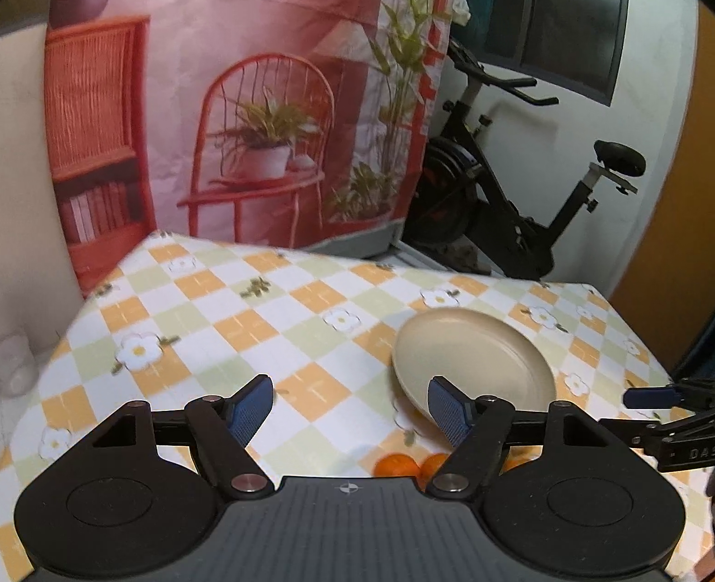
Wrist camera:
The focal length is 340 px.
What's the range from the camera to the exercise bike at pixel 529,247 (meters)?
1.197
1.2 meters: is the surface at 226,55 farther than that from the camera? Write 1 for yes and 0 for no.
0
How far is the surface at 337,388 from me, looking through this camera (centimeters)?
32.4
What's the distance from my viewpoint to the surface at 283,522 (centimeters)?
4.8
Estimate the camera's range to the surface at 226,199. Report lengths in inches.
31.2
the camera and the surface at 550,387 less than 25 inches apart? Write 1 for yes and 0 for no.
1
